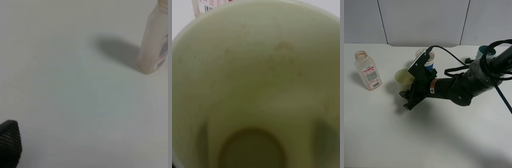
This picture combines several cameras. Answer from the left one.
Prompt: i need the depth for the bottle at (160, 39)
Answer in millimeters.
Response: 338 millimeters.

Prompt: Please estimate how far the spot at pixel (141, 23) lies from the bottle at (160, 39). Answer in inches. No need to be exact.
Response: 8 inches.

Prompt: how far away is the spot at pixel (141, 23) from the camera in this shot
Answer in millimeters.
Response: 513 millimeters.

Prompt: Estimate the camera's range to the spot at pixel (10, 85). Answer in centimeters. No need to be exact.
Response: 40 centimeters.

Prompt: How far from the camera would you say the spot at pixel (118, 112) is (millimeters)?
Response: 357 millimeters.

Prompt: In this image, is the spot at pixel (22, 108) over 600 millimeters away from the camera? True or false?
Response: False.

